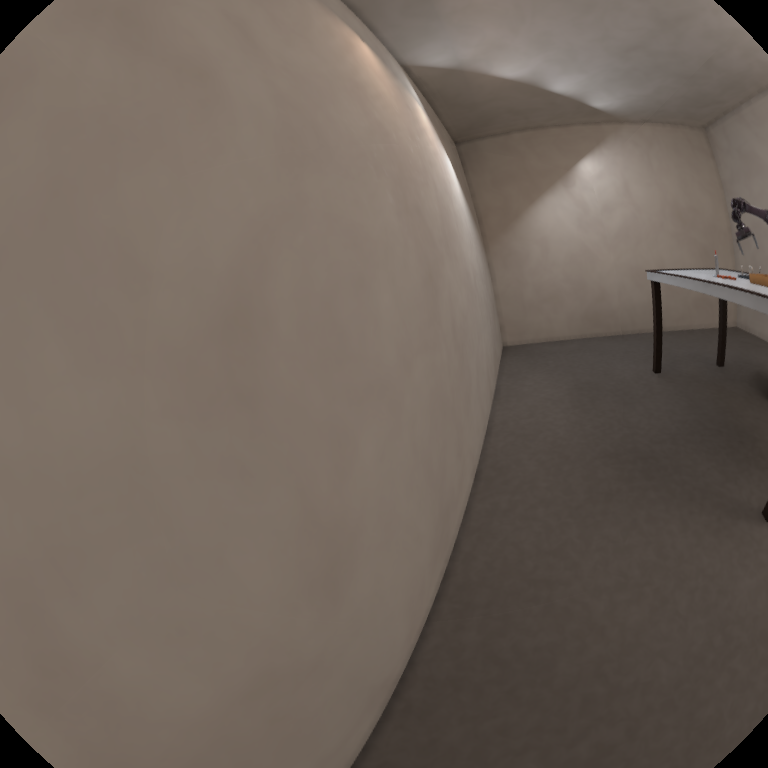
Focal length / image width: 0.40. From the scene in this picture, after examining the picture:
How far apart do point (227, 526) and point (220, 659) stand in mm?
178

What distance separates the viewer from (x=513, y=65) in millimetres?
1150

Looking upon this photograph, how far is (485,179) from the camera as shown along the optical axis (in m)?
2.680

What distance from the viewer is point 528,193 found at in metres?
2.560

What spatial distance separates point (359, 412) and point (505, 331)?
3.166 meters

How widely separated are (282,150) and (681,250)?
3.958 m

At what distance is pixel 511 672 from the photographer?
50.8cm

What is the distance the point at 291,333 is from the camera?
1.322ft

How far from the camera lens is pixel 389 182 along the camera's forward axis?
769 millimetres

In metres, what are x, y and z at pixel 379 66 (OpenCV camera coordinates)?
(-0.020, -1.439, 0.843)

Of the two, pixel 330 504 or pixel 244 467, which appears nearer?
pixel 244 467

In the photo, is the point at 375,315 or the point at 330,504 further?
the point at 375,315

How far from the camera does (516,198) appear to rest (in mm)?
2639

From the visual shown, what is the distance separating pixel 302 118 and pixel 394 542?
912 millimetres

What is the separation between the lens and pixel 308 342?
434 millimetres

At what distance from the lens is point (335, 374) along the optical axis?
1.600 ft

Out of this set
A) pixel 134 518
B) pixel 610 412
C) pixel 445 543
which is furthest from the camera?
pixel 610 412

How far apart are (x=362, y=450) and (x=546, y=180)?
11.284 ft

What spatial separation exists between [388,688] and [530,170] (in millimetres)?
3951

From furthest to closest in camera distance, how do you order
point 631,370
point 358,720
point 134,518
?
point 631,370 > point 358,720 > point 134,518

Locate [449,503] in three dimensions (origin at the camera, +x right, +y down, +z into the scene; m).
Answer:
(0.231, 0.422, 1.005)

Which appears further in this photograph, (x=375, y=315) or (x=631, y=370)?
(x=631, y=370)

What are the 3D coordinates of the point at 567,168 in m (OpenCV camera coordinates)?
(1.947, -2.286, 2.250)
